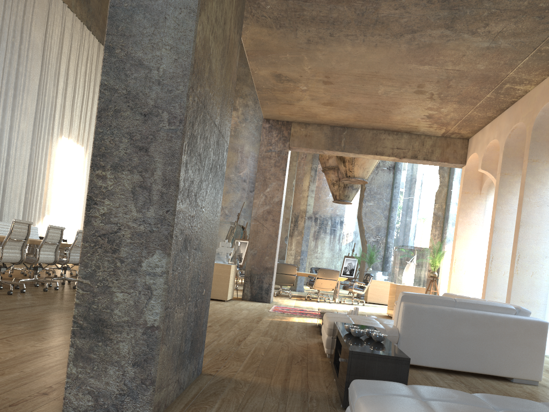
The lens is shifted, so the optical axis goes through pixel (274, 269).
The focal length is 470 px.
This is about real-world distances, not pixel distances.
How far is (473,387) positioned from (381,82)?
517 cm

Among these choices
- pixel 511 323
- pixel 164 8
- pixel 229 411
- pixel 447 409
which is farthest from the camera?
pixel 511 323

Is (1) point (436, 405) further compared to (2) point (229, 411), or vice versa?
(2) point (229, 411)

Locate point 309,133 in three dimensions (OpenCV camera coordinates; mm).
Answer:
(736, -2845, 9869)

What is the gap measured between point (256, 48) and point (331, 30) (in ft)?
4.10

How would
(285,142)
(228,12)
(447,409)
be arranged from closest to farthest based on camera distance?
(447,409) → (228,12) → (285,142)

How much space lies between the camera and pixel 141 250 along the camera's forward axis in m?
2.26

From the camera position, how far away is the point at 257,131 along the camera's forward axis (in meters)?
24.3

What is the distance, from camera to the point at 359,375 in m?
2.86

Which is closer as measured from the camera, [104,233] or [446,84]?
[104,233]

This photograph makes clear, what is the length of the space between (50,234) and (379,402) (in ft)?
22.2

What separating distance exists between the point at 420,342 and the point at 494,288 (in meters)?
4.05

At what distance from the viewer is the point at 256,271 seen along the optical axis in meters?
9.95

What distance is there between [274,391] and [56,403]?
1319 millimetres

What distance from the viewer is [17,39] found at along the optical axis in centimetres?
1362

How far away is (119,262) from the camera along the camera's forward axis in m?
2.27

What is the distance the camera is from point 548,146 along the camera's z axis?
6.80 meters

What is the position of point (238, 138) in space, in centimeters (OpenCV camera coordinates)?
(-180, -660, 2375)

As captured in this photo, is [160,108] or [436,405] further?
[160,108]

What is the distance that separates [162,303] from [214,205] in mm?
1047

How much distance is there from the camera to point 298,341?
5.33m

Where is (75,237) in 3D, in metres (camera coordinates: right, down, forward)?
(-3.39, -0.54, 8.04)

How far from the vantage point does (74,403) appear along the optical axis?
2287 mm
